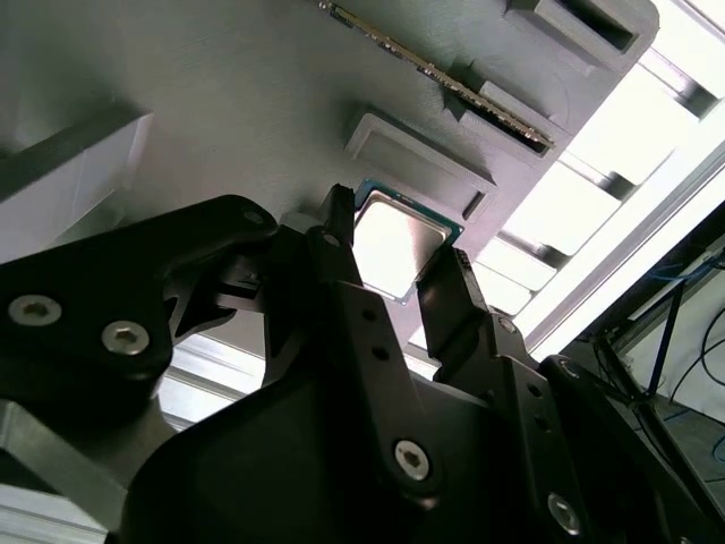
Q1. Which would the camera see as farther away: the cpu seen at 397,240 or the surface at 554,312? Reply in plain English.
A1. Looks like the surface at 554,312.

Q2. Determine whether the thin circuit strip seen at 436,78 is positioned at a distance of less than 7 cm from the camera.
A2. No.

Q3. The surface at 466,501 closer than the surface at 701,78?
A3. Yes.

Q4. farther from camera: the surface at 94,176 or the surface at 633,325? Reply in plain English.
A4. The surface at 633,325 is farther.

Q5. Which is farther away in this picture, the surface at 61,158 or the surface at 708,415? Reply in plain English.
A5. The surface at 708,415 is more distant.

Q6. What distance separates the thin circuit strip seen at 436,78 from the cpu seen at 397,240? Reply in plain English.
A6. 5.3 cm or so.

